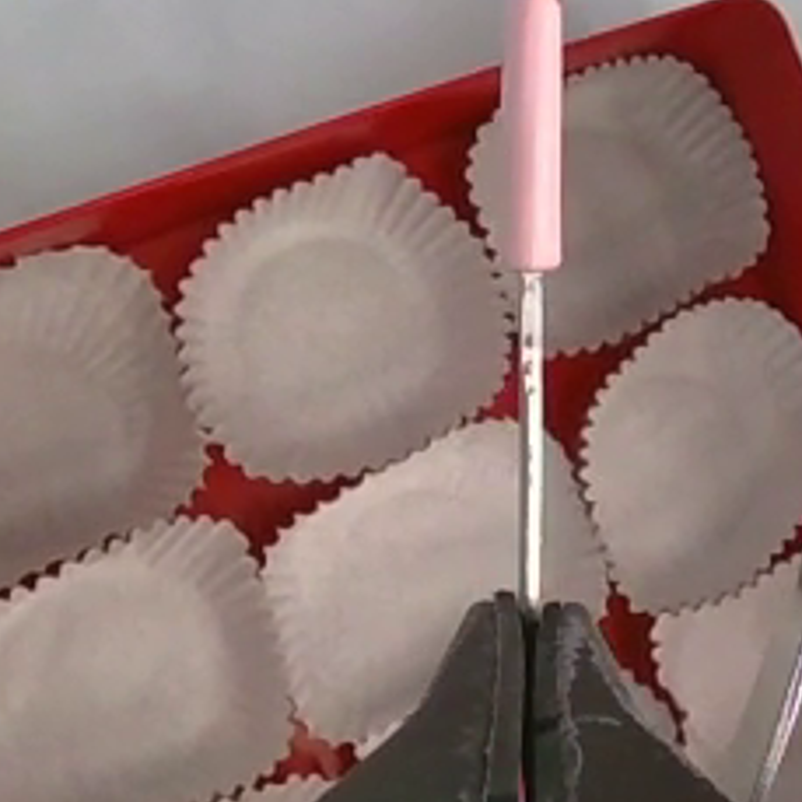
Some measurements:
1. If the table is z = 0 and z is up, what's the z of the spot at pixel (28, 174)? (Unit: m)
Its height is 0.00 m.
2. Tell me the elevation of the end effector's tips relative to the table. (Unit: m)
The drop is 0.20 m.
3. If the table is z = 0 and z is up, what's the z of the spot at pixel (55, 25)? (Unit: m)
It's 0.00 m up.
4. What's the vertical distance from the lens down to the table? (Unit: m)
It's 0.35 m up.
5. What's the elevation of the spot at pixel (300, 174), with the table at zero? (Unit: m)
Its height is 0.03 m.
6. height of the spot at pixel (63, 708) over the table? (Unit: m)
Its height is 0.02 m.
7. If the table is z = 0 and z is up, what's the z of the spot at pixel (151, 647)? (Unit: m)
Its height is 0.02 m.
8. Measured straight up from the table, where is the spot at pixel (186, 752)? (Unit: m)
Its height is 0.02 m.
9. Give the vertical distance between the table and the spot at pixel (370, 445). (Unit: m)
Its height is 0.02 m.
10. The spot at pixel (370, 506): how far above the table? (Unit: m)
Its height is 0.02 m.
